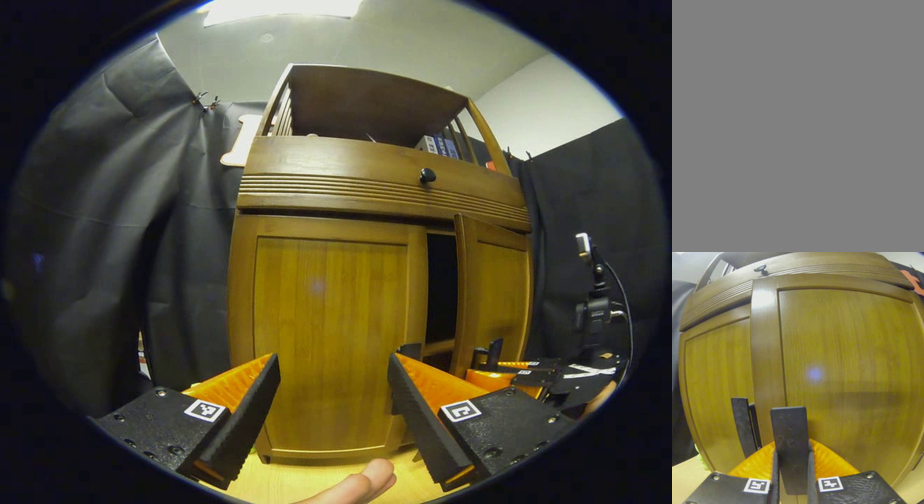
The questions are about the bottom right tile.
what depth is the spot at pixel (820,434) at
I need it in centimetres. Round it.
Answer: Around 17 cm.
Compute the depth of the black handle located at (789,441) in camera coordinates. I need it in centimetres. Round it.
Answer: Around 13 cm.
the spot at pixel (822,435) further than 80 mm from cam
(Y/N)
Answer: Y.
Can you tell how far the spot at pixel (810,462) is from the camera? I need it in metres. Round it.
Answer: Around 0.10 m.
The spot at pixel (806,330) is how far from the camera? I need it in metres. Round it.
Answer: Around 0.17 m.
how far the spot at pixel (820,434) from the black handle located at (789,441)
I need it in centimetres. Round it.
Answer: Around 6 cm.
